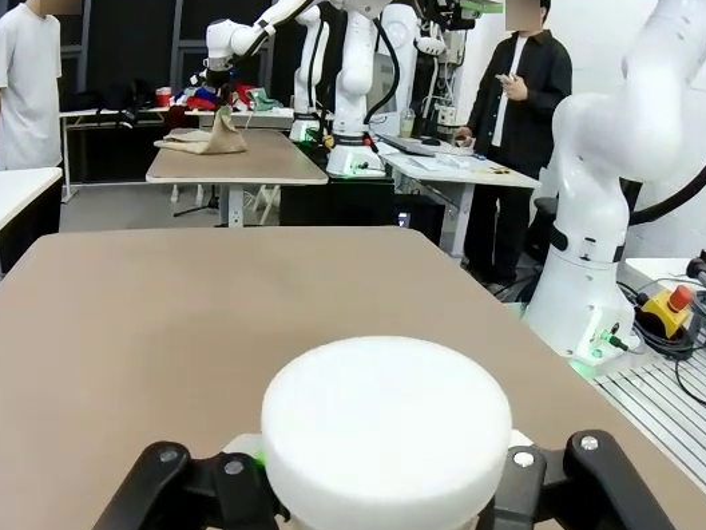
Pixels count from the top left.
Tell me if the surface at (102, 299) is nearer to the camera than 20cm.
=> No
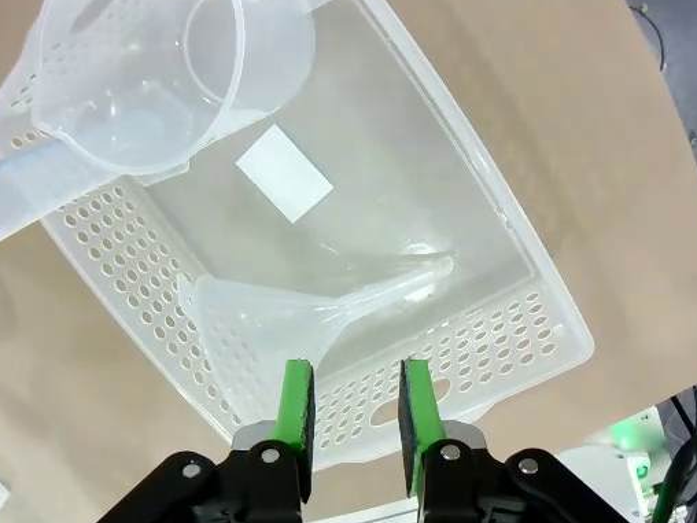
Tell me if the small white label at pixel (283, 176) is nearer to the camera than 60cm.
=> Yes
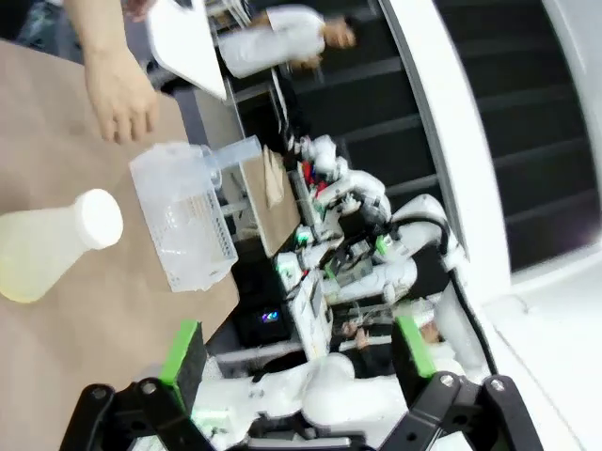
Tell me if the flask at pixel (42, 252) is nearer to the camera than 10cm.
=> No
